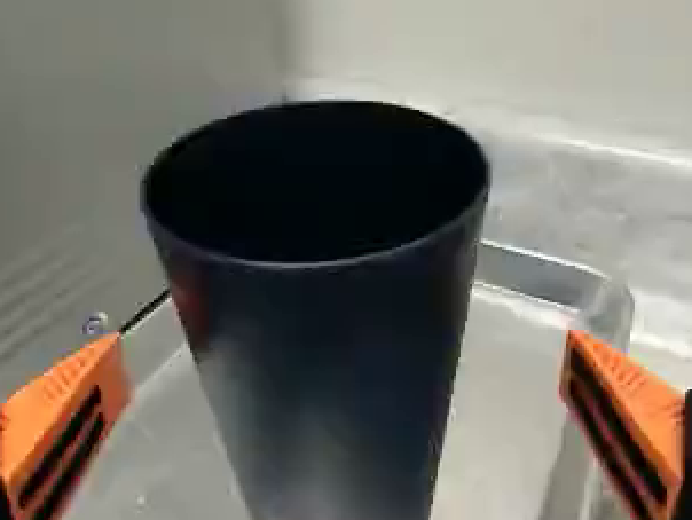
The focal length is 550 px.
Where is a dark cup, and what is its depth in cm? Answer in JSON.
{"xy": [315, 225], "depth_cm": 19.0}
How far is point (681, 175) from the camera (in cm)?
30.8
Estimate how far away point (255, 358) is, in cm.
12.5
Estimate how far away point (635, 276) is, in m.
0.342
